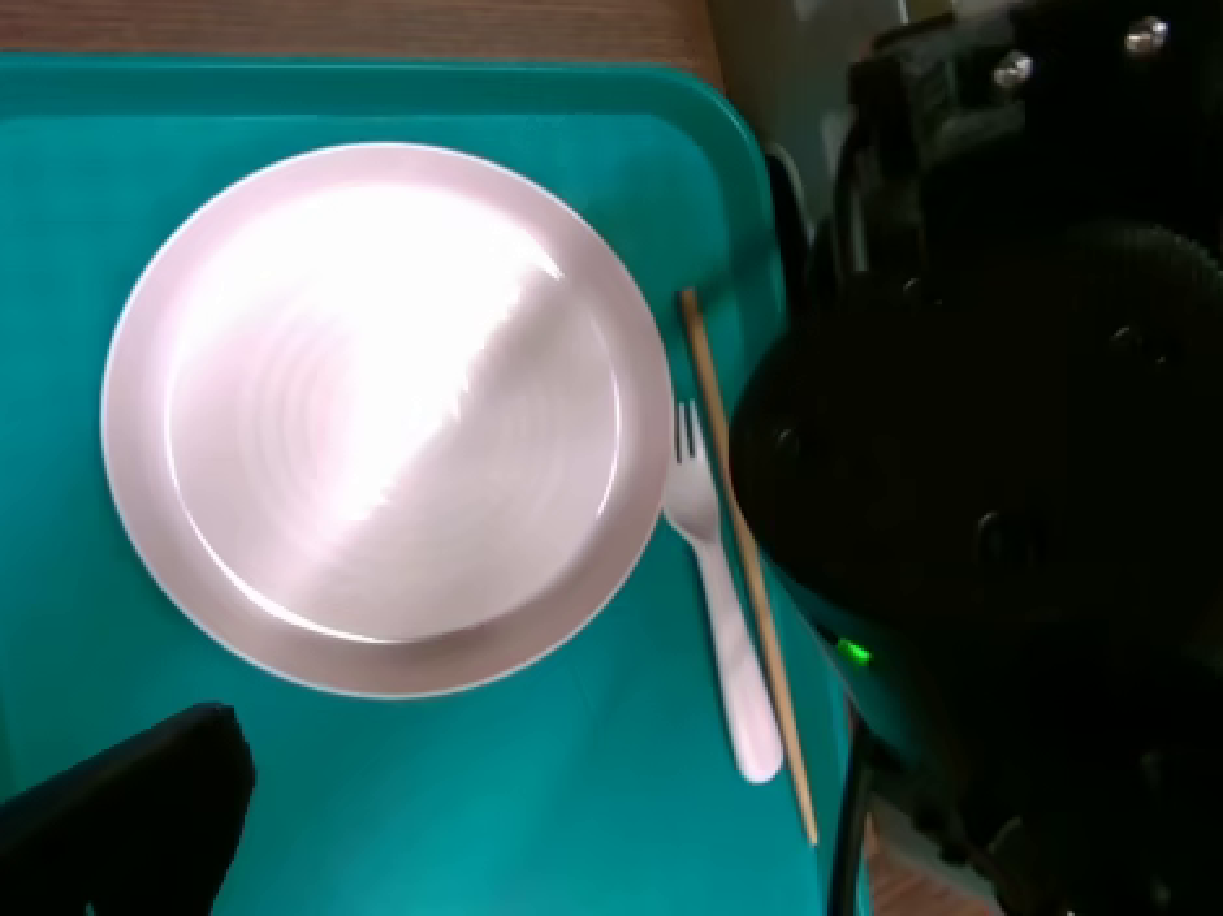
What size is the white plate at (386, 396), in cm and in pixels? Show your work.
Physical size ≈ 18.4 cm
Edge pixels: (102, 420), (670, 420)
Apparent size = 670 − 102 = 568 px
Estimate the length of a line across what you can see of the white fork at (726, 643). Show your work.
Physical size ≈ 14.1 cm
Edge pixels: (677, 450), (763, 783)
Apparent size = √((763 − 677)² + (783 − 450)²) = 344 px
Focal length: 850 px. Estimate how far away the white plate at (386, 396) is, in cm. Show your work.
Distance from the camera = focal length × physical size / apparent size = 850 × 18.4 / 568 = 27.5 cm
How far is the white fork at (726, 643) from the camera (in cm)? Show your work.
Distance from the camera = focal length × physical size / apparent size = 850 × 14.1 / 344 = 34.8 cm
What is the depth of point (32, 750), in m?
0.258
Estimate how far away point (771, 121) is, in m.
0.334
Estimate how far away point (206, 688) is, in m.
0.277
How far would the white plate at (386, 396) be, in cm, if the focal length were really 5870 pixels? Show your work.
Distance from the camera = focal length × physical size / apparent size = 5870 × 18.4 / 568 = 190.2 cm
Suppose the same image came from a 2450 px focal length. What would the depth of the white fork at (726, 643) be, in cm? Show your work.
Distance from the camera = focal length × physical size / apparent size = 2450 × 14.1 / 344 = 100.4 cm
